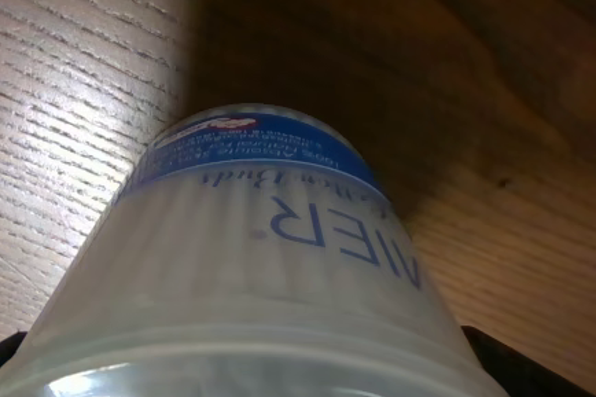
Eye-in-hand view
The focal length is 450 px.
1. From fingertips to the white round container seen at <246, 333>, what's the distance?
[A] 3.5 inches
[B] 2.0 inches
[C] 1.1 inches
B
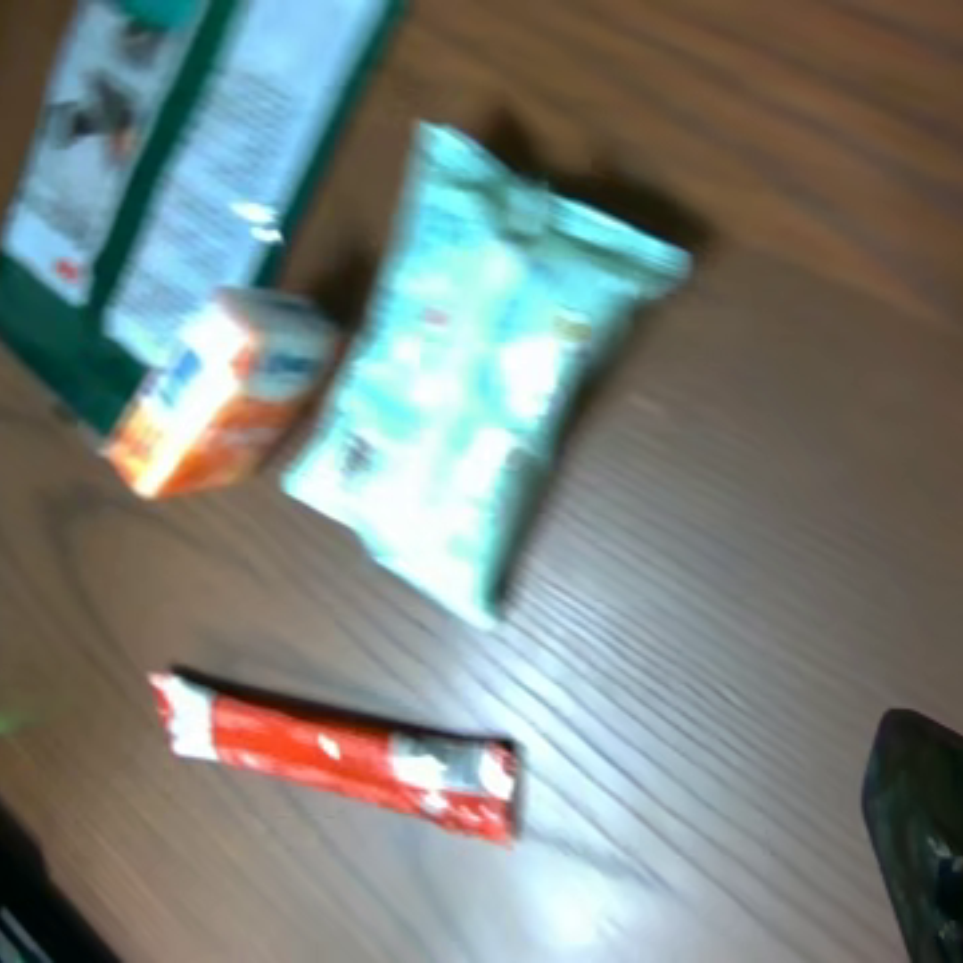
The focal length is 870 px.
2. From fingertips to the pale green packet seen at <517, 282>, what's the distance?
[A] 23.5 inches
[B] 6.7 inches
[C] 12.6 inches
B
